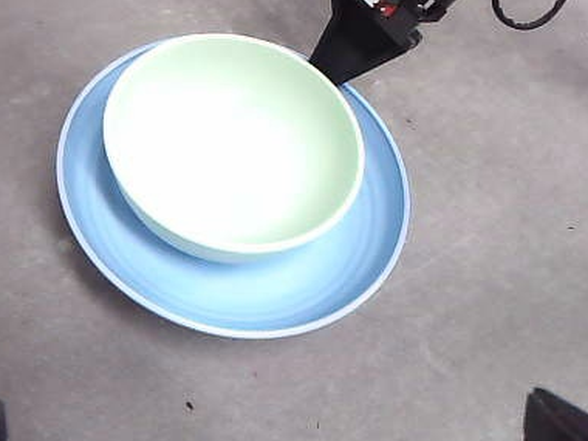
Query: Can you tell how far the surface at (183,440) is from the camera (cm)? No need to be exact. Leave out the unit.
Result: 38
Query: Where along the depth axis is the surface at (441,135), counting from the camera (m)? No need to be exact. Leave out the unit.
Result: 0.57
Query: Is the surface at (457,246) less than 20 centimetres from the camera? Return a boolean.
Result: False
